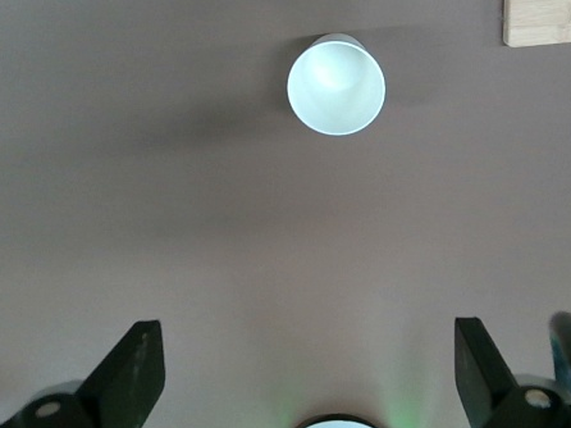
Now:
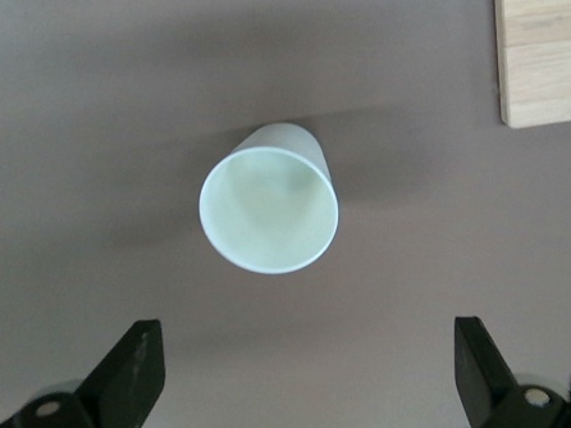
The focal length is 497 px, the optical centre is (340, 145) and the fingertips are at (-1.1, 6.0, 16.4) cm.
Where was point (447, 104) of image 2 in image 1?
[463, 26]
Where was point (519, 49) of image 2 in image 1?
out of view
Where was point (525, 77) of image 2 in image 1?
[523, 8]
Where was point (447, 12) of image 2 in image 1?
out of view
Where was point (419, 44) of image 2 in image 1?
out of view
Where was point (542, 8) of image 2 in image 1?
out of view
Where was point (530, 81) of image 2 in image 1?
[527, 11]
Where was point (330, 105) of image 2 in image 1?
[376, 22]
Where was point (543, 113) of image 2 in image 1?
[534, 36]
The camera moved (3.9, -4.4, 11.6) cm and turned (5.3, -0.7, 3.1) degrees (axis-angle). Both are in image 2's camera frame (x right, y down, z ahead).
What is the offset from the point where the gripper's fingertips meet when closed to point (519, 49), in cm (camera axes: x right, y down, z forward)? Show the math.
Match in image 1: out of view, so can't triangulate
Depth ≈ 30.6 cm
Right of the camera = (x - centre x) * depth / focal length = (519 - 340) * 30.6 / 497 = 11.0 cm
Down from the camera = (y - centre y) * depth / focal length = (49 - 145) * 30.6 / 497 = -5.9 cm
Offset = (right, down, depth) - fingertips = (11.0, -5.9, 30.6) - (-1.1, 6.0, 16.4) = (12.1, -11.9, 14.2) cm
Would the fingertips close on that exact spot? no
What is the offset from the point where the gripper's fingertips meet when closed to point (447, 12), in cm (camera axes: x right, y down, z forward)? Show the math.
Match in image 1: out of view, so can't triangulate
Depth ≈ 31.3 cm
Right of the camera = (x - centre x) * depth / focal length = (447 - 340) * 31.3 / 497 = 6.7 cm
Down from the camera = (y - centre y) * depth / focal length = (12 - 145) * 31.3 / 497 = -8.4 cm
Offset = (right, down, depth) - fingertips = (6.7, -8.4, 31.3) - (-1.1, 6.0, 16.4) = (7.8, -14.4, 14.9) cm
Would the fingertips close on that exact spot? no
